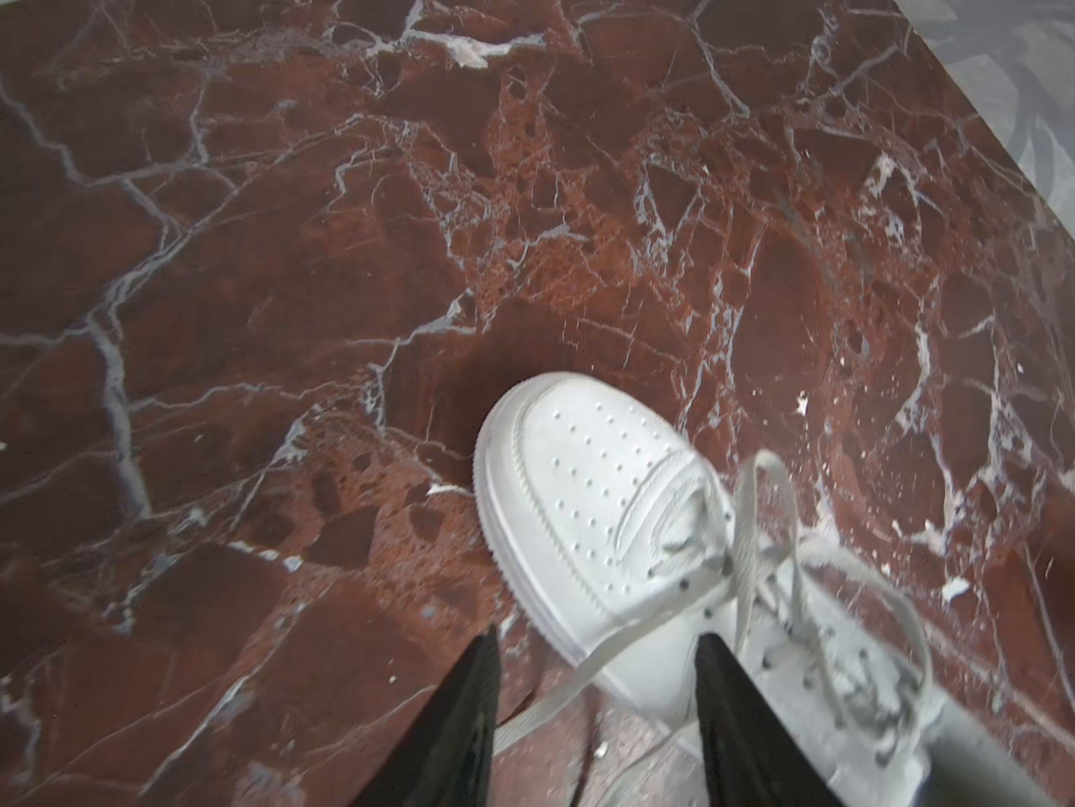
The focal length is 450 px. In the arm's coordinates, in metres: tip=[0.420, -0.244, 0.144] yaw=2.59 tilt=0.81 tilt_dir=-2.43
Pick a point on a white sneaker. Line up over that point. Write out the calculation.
White sneaker: at (638, 559)
Going straight down, the gripper lands at: (514, 603)
Offset right in the image ~ 0.041 m
Offset up in the image ~ 0.018 m
Image right, in the arm's axes = (cos(yaw), sin(yaw)) = (cos(2.59), sin(2.59)) = (-0.852, 0.524)
Image up, in the arm's axes = (-sin(yaw), cos(yaw)) = (-0.524, -0.852)
Move = offset right * image right + offset up * image up = 0.041 * (-0.852, 0.524) + 0.018 * (-0.524, -0.852) = (-0.044, 0.006) m
New position = tip + move = (0.420, -0.244) + (-0.044, 0.006) = (0.376, -0.238) m
Distance to move = sqrt((-0.044)**2 + 0.006**2) = 0.044 m
Lined up already (within 0.02 m)? 0.044 >= 0.02, so no
